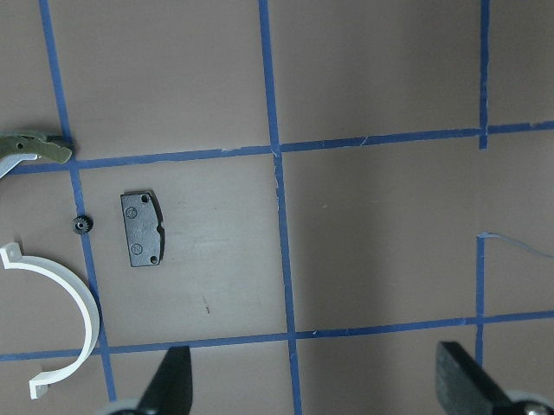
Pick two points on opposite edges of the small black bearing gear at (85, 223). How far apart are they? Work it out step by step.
Physical size ≈ 2.3 cm
Edges: (73, 227), (93, 222)
Apparent size = √((93 - 73)² + (227 - 222)²) = 21 px
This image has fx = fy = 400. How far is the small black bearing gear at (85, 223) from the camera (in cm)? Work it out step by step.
Distance from the camera = focal length × physical size / apparent size = 400 × 2.3 / 21 = 43.8 cm
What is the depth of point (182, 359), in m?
0.134
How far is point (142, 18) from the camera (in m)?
0.442
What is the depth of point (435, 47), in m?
0.450
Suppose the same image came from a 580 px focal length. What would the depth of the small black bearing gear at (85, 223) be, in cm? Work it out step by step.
Distance from the camera = focal length × physical size / apparent size = 580 × 2.3 / 21 = 63.5 cm
